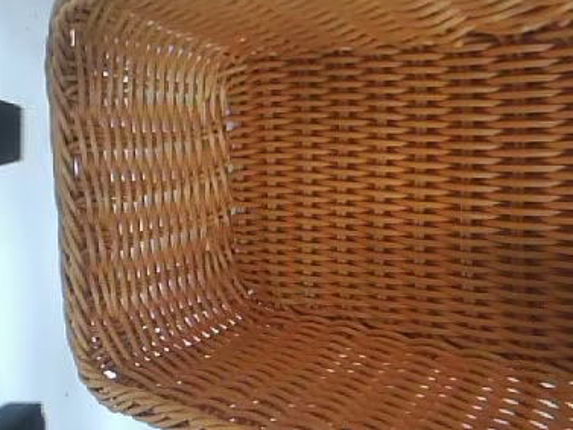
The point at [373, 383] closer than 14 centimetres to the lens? Nope
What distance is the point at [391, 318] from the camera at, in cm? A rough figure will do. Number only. 32
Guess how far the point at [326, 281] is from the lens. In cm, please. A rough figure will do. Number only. 35
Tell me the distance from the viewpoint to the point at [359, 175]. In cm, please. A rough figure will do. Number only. 33
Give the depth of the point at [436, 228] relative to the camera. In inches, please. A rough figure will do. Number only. 12
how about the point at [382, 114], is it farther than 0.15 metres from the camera Yep
